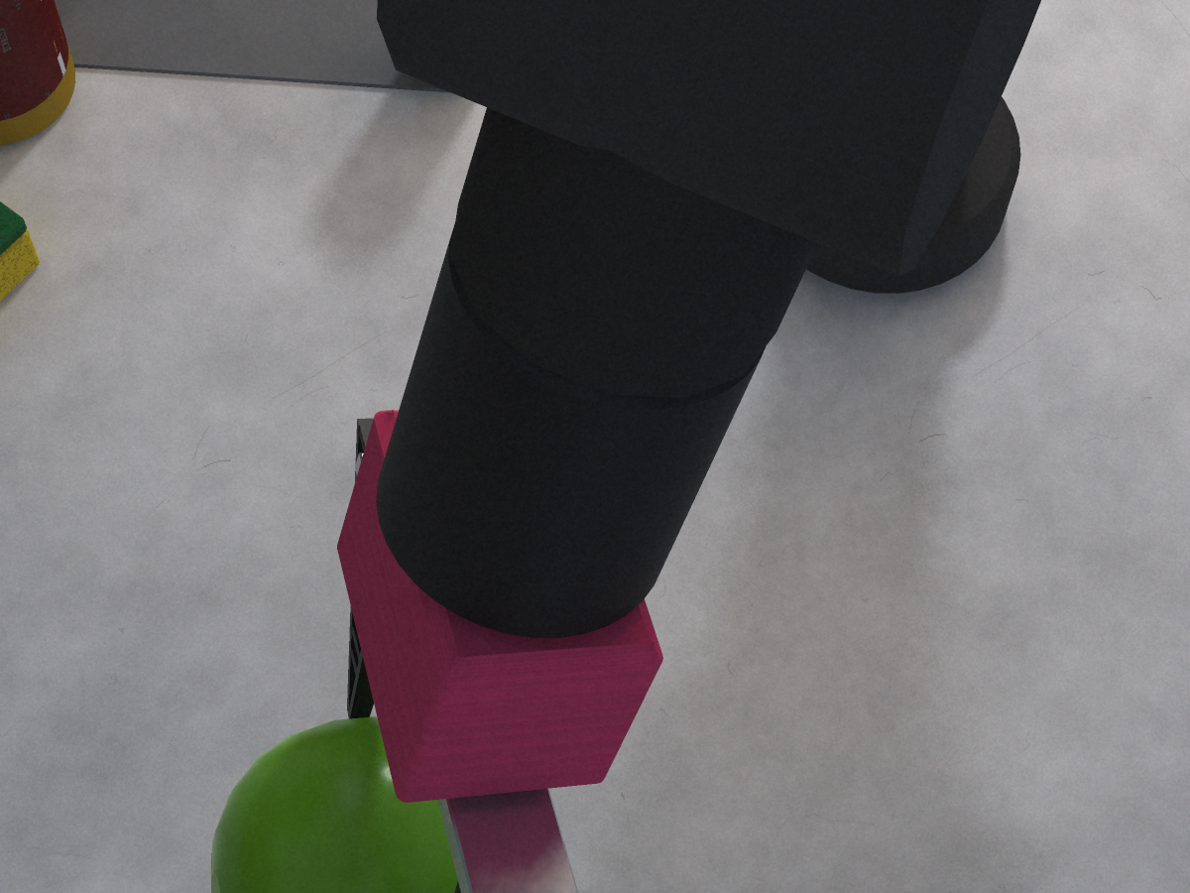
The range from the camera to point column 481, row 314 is 14.2 inches.
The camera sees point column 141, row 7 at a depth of 35.4 inches.
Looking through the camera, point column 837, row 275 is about 33.0 inches away.
